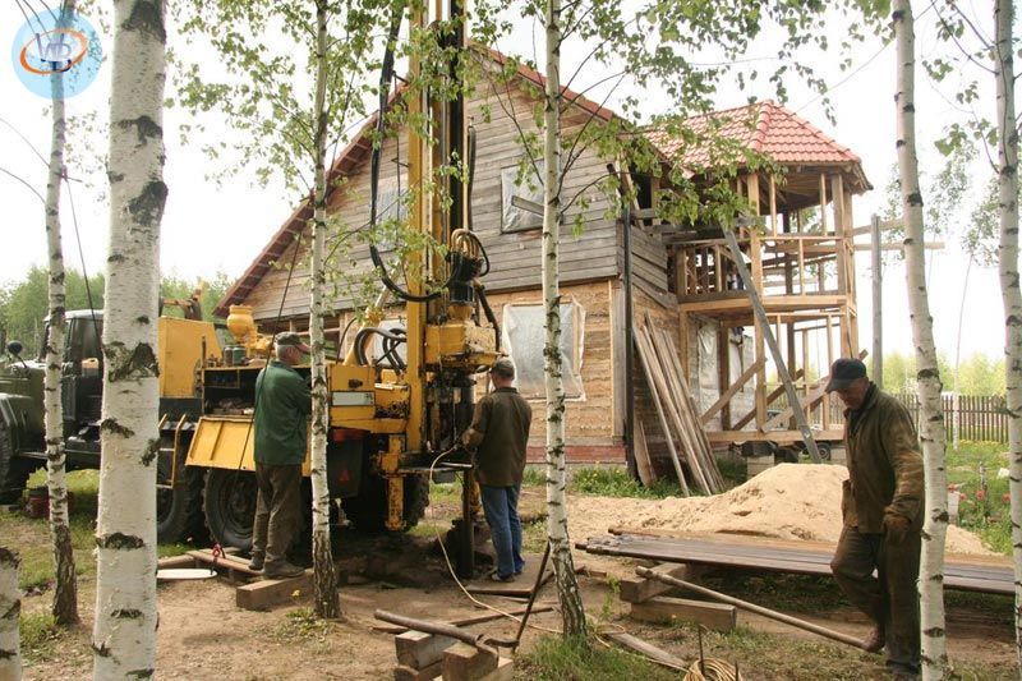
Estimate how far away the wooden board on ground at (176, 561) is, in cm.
655.9
